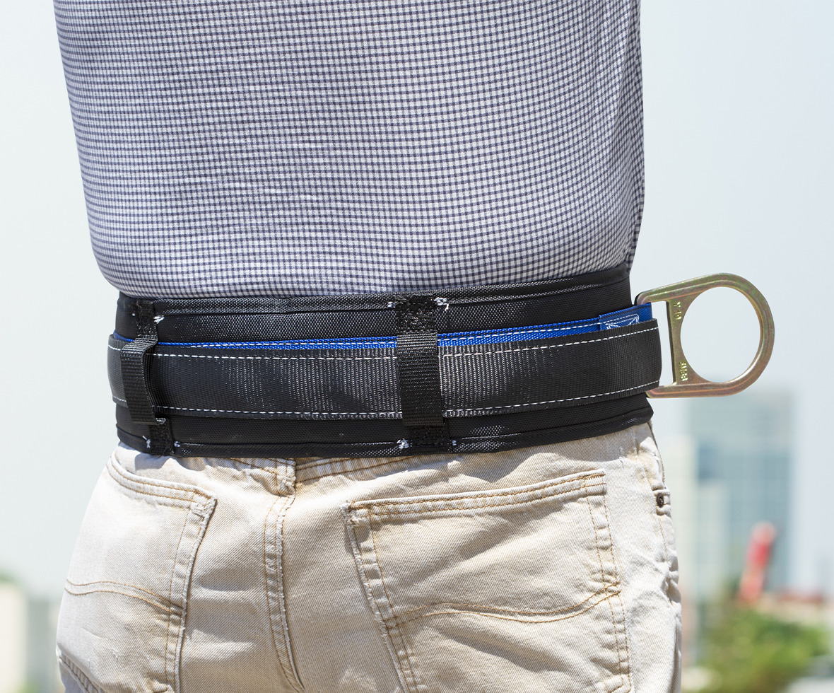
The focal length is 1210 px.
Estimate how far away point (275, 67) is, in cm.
77.6
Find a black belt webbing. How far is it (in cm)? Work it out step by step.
Location: (379, 375)
Edge pixels: (112, 384), (659, 363)
Size in pixels = √((659 − 112)² + (384 − 363)²) = 547 px
Actual size ≈ 35.4 cm
Depth = focal length × actual size / size in pixels = 1210 × 35.4 / 547 = 78.3 cm
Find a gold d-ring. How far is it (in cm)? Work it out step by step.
Location: (676, 315)
Edge pixels: (707, 275), (709, 395)
Size in pixels = √((709 − 707)² + (395 − 275)²) = 120 px
Actual size ≈ 8.4 cm
Depth = focal length × actual size / size in pixels = 1210 × 8.4 / 120 = 84.7 cm
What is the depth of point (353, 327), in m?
0.78
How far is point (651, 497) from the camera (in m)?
0.80
